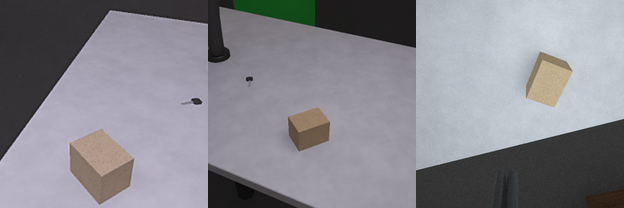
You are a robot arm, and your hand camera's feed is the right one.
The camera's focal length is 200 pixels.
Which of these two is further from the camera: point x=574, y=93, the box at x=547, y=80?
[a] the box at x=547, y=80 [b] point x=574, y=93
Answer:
[b]
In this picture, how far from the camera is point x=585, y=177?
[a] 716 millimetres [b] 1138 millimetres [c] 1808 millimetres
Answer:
[c]
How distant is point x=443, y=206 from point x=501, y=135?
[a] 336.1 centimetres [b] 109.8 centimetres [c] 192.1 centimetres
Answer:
[c]
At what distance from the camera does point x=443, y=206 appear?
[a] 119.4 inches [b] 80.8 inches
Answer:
[b]
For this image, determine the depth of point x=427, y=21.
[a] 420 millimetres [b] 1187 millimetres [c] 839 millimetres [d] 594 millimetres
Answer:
[a]
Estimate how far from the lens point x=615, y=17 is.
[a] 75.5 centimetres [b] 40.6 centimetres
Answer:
[b]
